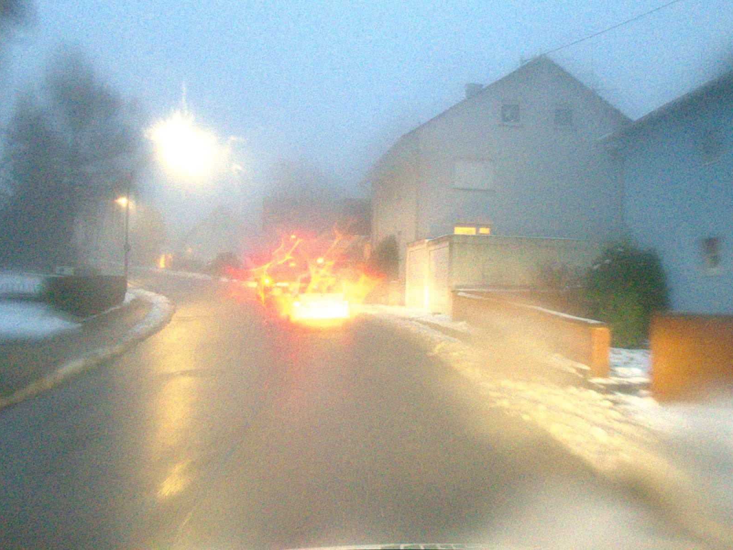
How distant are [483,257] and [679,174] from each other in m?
6.22

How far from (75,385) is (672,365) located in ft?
24.8

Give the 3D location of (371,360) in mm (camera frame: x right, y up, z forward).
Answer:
(98, -1416, 12783)

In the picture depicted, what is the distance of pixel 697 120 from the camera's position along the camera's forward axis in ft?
64.4

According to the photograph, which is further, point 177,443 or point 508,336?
point 508,336

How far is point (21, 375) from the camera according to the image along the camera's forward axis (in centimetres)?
996

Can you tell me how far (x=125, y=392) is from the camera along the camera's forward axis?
938 cm

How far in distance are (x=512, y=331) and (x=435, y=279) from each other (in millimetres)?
9871

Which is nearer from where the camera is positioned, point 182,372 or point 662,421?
point 662,421

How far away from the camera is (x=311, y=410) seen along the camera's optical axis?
8.20m

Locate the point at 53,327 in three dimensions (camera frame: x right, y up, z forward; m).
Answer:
(-7.40, -1.20, 17.92)

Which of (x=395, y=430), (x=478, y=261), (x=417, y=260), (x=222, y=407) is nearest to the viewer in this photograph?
(x=395, y=430)

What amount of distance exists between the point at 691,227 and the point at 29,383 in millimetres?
16944

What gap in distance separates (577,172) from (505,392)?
25.3 meters

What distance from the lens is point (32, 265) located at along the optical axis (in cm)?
4580

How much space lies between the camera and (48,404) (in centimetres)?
859

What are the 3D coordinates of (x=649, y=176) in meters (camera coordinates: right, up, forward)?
(8.70, 2.88, 22.30)

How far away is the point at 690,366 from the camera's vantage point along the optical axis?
27.1 feet

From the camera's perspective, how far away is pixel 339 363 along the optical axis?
39.7 ft

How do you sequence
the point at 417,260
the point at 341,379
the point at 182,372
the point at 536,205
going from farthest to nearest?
the point at 536,205 → the point at 417,260 → the point at 182,372 → the point at 341,379

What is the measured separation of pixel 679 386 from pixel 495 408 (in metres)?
2.13

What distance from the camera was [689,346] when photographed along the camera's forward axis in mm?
8298

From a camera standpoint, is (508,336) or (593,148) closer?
(508,336)
